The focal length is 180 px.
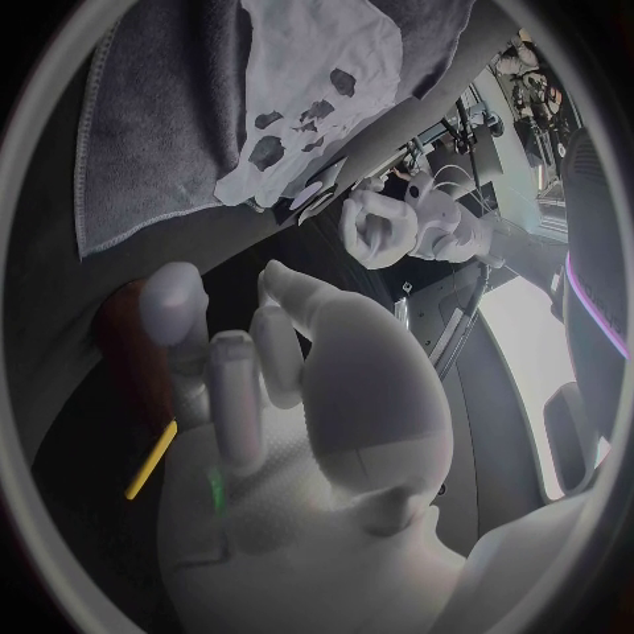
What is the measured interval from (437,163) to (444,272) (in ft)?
5.156

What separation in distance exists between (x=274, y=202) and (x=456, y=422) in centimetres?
184.9

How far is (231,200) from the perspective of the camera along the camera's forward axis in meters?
0.177

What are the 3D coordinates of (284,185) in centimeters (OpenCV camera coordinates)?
(-4.3, -16.8, 25.6)

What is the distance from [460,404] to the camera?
1.211m

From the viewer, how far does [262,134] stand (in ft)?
0.402

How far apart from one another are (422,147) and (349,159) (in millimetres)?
988

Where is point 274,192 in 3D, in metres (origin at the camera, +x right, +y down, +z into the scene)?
(-0.059, -0.156, 0.252)

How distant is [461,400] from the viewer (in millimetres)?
1217

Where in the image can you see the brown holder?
(127, 344)

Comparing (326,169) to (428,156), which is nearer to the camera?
(326,169)

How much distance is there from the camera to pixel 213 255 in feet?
0.984

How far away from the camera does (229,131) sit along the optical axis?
9.6 cm

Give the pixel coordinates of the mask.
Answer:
(311, 107)

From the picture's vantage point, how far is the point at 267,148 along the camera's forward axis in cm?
14.7

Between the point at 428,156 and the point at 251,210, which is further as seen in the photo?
the point at 428,156

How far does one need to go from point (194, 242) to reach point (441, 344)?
92.5cm

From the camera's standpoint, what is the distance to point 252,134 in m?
0.115
